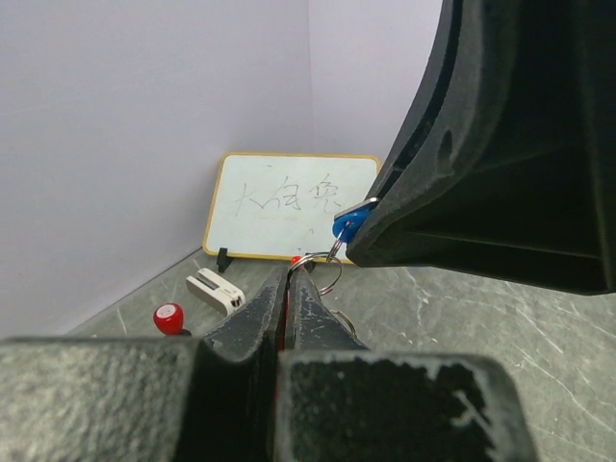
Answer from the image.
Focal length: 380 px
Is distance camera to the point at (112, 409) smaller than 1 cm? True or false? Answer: False
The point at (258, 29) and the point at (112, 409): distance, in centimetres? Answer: 74.4 cm
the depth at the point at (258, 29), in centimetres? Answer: 66.8 cm
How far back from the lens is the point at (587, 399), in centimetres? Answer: 41.7 cm
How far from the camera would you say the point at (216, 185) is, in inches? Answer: 27.5 in
